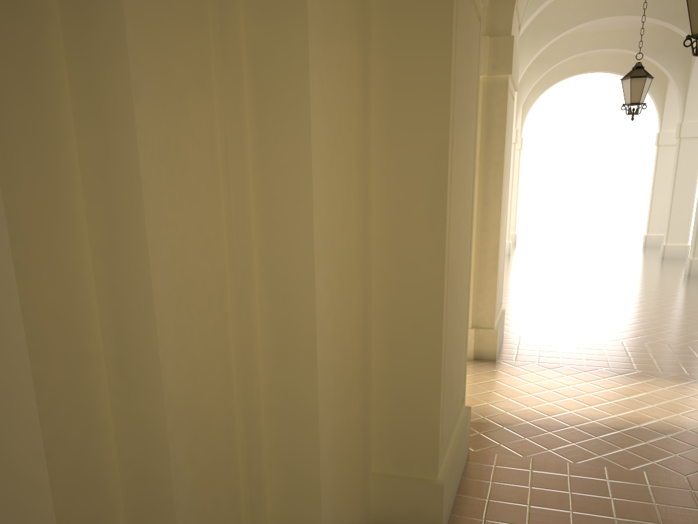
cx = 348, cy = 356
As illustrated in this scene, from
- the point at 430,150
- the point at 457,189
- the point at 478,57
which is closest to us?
the point at 430,150

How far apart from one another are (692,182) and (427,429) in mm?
18064

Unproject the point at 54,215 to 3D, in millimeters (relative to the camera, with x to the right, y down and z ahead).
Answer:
(-1007, -484, 2045)

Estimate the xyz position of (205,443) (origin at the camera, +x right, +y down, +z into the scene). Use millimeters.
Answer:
(-628, 378, 2614)

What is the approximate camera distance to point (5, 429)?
2106 mm

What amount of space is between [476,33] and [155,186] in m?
3.04

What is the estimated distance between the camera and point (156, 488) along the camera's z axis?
2427 millimetres

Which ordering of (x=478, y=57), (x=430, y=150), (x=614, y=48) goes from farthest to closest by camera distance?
(x=614, y=48) → (x=478, y=57) → (x=430, y=150)

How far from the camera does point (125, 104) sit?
2014 mm

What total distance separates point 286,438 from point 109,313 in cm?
116

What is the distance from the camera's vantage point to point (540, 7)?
11.5m

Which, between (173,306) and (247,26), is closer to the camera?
(173,306)

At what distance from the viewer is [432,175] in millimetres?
3464

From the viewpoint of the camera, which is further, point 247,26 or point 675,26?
point 675,26

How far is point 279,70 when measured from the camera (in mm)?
2583

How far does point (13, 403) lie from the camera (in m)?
2.06

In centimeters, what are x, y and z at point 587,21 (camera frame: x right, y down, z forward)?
(579, -813, 1447)

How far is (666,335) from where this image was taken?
9.37 m

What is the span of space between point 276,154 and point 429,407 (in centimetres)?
190

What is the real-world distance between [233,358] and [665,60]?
19.5m

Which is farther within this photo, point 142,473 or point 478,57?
point 478,57

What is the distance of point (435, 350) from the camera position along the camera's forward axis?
3.74 meters

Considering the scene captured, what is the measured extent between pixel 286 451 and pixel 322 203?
126cm
